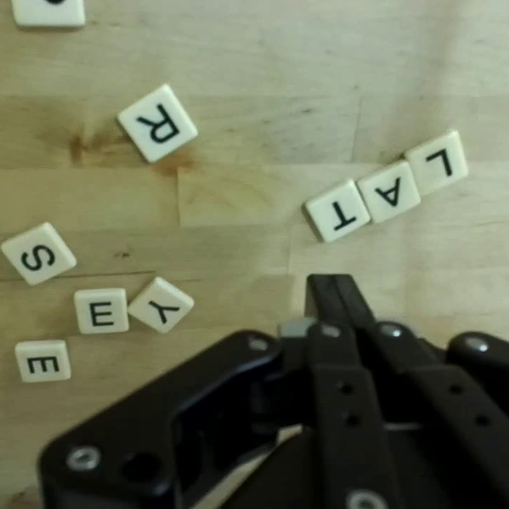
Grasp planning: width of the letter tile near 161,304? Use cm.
1.9 cm
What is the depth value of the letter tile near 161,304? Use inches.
7.8 in
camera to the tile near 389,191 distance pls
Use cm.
18.6 cm
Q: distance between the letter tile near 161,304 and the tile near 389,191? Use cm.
9.4 cm
